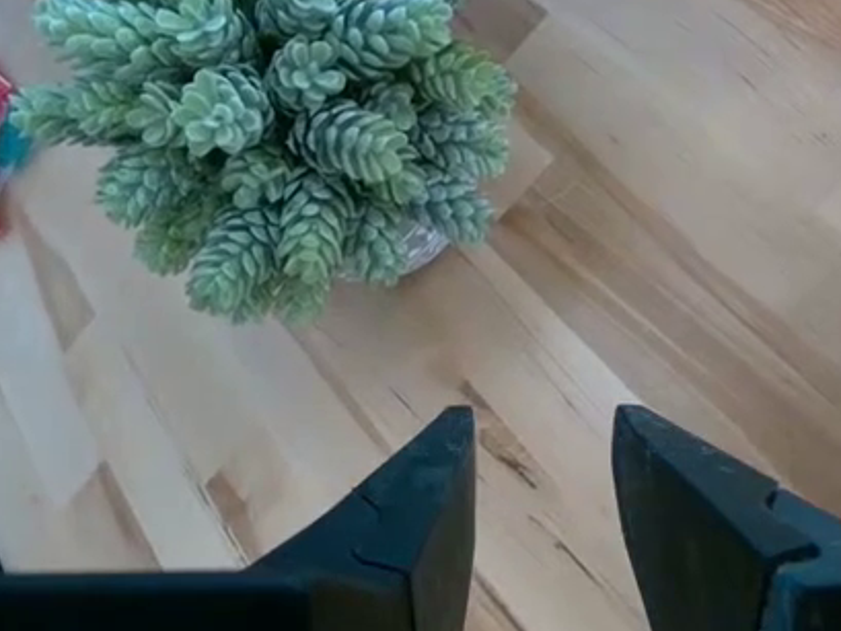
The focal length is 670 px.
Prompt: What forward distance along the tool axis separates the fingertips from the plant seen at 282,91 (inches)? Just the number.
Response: 3.4

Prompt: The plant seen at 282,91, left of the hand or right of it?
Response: left

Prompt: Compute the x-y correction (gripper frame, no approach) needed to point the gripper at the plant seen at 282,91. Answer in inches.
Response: 2.5 left; 2.0 up

